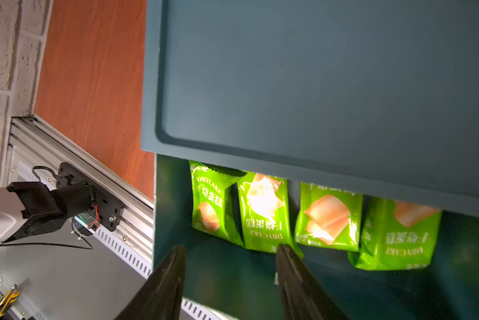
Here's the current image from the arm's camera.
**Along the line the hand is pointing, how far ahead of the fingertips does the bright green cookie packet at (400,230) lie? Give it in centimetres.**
About 1.9 centimetres along the axis.

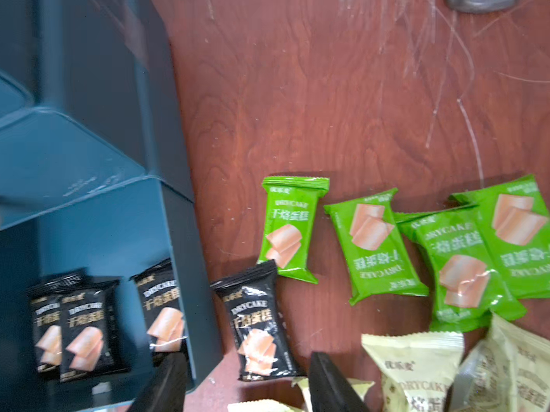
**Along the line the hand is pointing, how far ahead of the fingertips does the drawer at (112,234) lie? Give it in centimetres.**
About 16.2 centimetres along the axis.

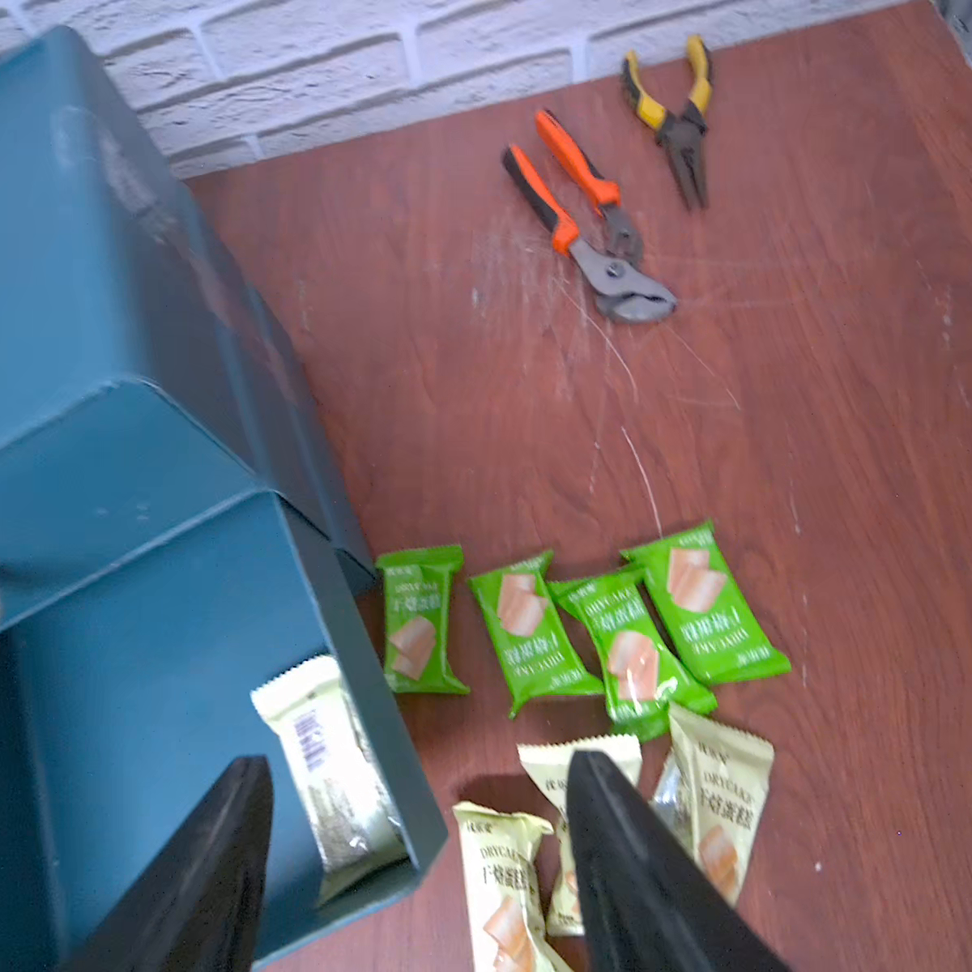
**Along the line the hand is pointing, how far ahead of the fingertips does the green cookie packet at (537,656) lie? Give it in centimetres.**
About 15.3 centimetres along the axis.

